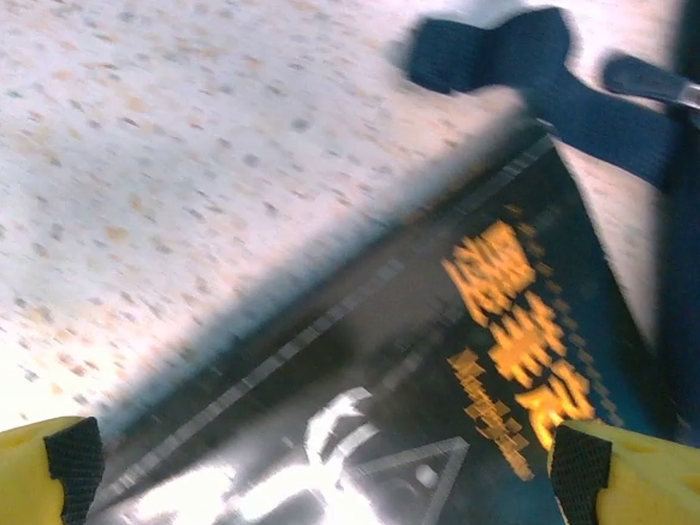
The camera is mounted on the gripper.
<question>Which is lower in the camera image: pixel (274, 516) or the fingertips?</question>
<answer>pixel (274, 516)</answer>
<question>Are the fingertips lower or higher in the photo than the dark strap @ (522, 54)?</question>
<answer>lower</answer>
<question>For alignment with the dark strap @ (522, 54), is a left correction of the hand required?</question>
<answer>no</answer>
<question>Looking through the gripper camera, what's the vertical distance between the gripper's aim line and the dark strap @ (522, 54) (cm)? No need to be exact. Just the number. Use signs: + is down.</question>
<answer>-7</answer>
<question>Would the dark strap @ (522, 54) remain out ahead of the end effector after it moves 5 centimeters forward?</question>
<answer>yes</answer>
